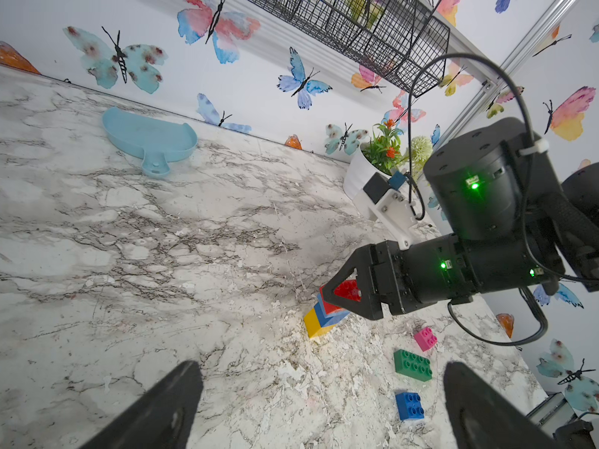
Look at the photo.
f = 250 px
**Question:** how far is the green brick at x=412, y=365 off the gripper centerline, left or right? Measure in metres. Round it.
**Answer:** right by 0.16

**Question:** How much do the fingers need to go left or right to get in line with the blue brick at x=407, y=399? Measure in metres. Round it.
**Answer:** right by 0.13

**Question:** How far ahead of the fingertips is the green brick at x=412, y=365, measured along the gripper's pointing direction? Measure in metres. Round it. Just the number.
**Answer:** 0.22

**Question:** how far away is the blue brick at x=407, y=399 from the camera in this shot
Measure in metres. Round it. Just the number.
**Answer:** 0.38

**Question:** up or down, gripper frame, gripper line to the blue brick at x=407, y=399, how far
Measure in metres. Round it.
**Answer:** down by 0.30

